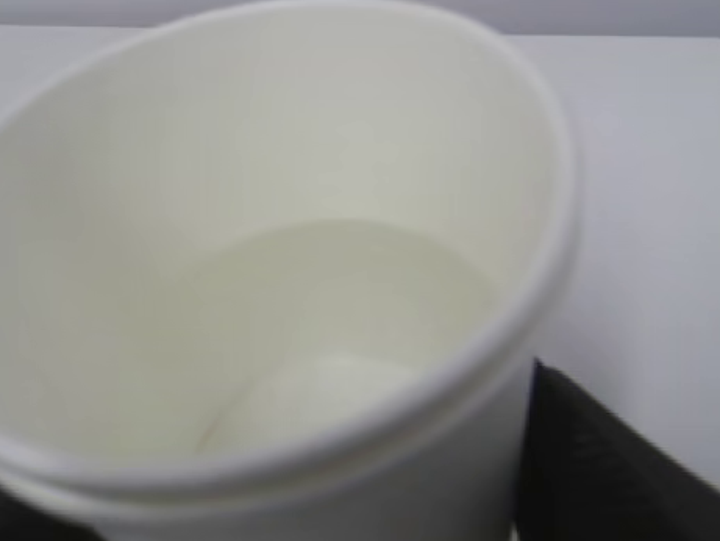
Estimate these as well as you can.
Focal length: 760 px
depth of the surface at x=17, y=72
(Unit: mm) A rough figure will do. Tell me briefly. Depth: 315 millimeters.
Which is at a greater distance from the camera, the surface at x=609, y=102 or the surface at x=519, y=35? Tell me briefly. Probably the surface at x=519, y=35.
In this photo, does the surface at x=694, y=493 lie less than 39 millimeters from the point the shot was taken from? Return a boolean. false
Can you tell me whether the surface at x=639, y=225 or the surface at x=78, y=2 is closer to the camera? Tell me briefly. The surface at x=639, y=225 is closest.
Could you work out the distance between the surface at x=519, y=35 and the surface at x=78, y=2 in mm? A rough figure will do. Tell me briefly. Just about 200 millimeters.
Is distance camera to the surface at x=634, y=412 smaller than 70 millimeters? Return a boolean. false
